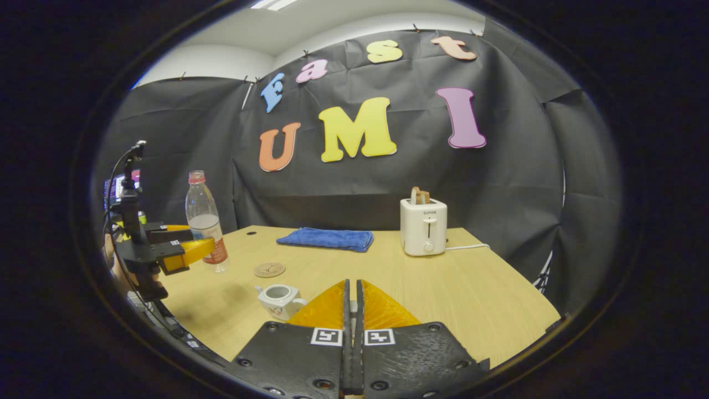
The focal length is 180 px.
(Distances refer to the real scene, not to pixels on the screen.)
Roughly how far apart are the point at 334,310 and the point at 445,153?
63.2 centimetres

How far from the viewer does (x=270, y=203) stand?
88.0 cm

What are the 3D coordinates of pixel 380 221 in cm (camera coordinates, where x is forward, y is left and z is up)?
(72.0, -9.9, -8.1)

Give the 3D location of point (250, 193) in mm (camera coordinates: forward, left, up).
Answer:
(935, 637, 70)

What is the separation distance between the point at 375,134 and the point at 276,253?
62.1cm

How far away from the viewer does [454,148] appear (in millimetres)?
532

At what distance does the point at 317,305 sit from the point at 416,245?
405mm

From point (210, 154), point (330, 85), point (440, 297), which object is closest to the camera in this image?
point (440, 297)

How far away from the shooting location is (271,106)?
90.8 cm

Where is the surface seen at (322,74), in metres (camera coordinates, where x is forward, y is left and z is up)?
(0.752, 0.198, 0.851)

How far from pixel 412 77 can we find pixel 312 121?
537mm

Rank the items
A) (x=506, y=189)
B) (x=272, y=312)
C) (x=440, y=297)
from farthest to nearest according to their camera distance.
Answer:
(x=506, y=189), (x=440, y=297), (x=272, y=312)

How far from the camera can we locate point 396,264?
43.6cm

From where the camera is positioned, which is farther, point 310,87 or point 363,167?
point 310,87

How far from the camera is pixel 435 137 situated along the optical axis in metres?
0.55

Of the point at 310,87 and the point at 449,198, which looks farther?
the point at 310,87

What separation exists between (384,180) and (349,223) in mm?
257

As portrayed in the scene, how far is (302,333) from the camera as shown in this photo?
0.06 meters

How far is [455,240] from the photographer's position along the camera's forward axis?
1.744 feet

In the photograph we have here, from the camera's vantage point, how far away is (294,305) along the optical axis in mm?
219

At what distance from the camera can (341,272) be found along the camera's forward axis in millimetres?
412

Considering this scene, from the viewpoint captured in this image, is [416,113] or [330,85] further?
[330,85]

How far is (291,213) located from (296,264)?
0.44 meters
